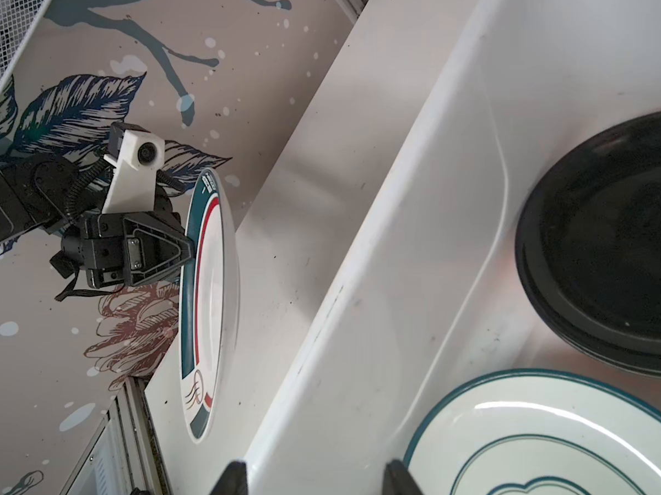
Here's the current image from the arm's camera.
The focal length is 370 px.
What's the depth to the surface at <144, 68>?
The depth is 510 millimetres.
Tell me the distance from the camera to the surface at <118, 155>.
About 347 millimetres from the camera.
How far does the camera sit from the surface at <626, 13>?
It's roughly 220 millimetres from the lens.
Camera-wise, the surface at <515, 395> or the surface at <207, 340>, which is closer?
The surface at <515, 395> is nearer the lens.
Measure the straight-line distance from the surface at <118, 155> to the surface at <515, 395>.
My estimate is 376 millimetres.
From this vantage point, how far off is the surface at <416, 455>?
258 millimetres.
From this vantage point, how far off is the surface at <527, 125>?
The surface at <527, 125> sits about 253 millimetres away.
